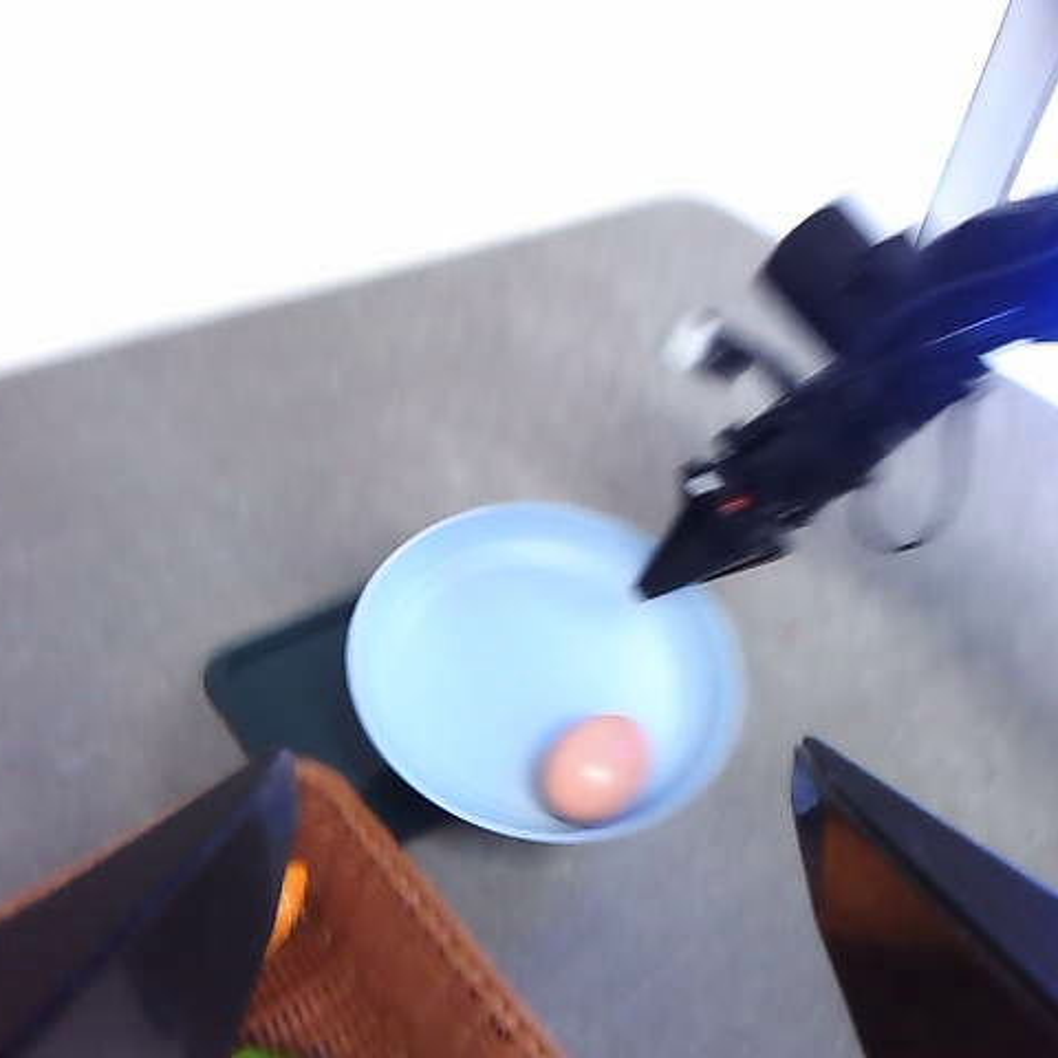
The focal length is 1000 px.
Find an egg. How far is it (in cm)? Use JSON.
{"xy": [598, 761], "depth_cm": 53.5}
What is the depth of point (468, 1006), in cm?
42.8
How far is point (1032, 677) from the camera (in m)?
0.703
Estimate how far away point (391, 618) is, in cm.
59.9
